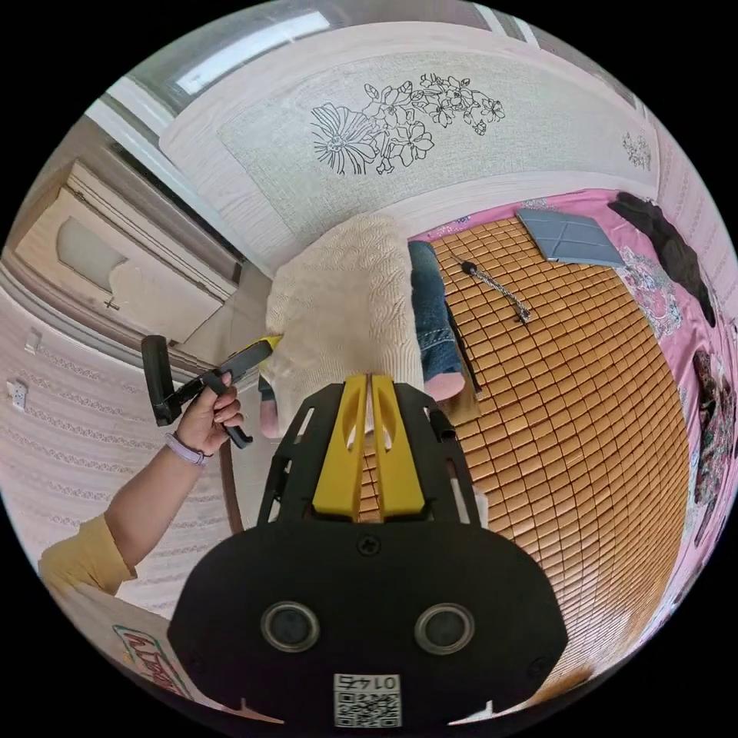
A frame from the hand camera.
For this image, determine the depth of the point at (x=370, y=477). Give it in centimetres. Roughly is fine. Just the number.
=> 36
